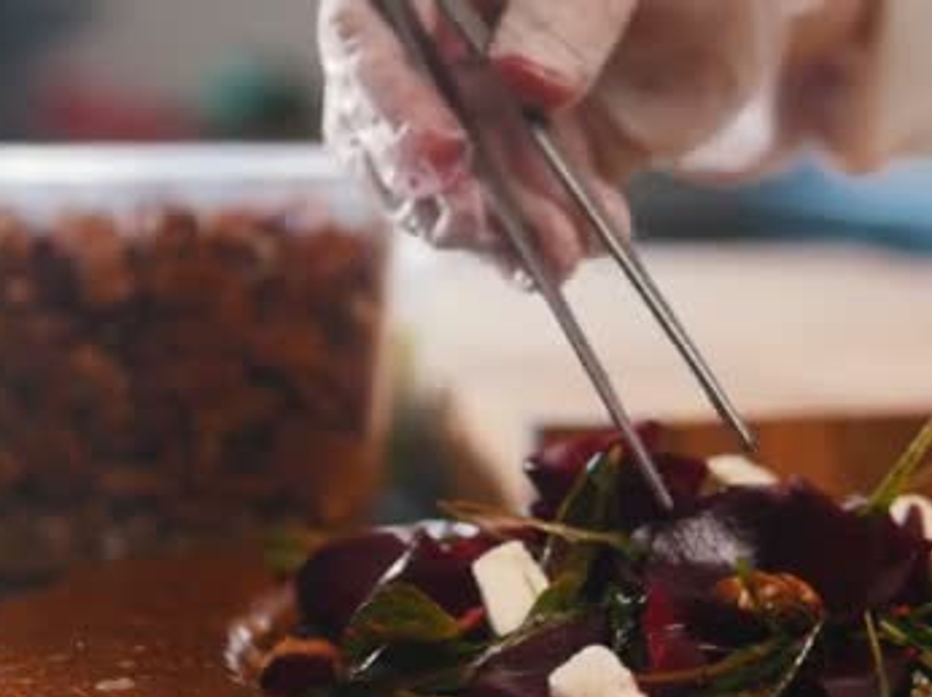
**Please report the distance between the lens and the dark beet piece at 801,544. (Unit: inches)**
24.1

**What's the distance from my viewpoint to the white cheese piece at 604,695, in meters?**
0.570

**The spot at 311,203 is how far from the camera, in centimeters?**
84.2

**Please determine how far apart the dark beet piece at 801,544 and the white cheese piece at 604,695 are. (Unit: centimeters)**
6.2

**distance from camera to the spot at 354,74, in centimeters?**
67.2

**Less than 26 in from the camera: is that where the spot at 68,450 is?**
No.

